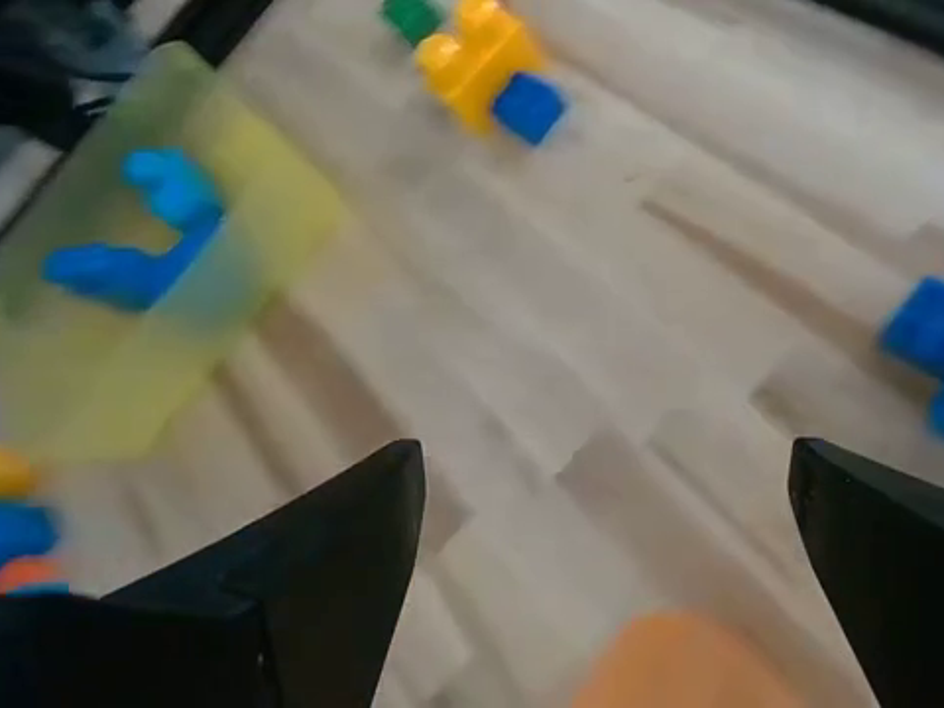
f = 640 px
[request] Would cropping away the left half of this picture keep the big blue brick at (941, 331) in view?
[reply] Yes
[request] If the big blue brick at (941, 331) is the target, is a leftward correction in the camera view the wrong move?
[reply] Yes
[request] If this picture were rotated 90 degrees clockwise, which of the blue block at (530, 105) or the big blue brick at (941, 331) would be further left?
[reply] The big blue brick
